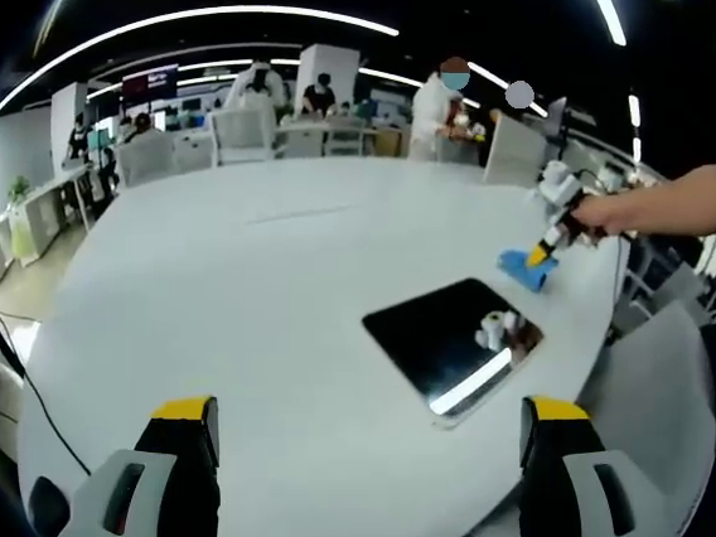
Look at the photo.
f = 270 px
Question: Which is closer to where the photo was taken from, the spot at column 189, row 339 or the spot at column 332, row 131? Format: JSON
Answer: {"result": "spot at column 189, row 339"}

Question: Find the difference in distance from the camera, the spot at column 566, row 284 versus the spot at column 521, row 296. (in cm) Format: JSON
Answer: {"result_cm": 6.3}

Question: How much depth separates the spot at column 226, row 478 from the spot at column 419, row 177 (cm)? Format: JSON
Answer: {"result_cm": 87.8}

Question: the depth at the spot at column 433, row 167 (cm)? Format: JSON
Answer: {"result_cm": 129.5}

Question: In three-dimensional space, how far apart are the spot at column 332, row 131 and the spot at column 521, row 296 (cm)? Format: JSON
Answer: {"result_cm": 340.7}

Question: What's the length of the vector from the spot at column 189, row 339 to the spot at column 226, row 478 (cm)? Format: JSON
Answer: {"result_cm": 16.9}

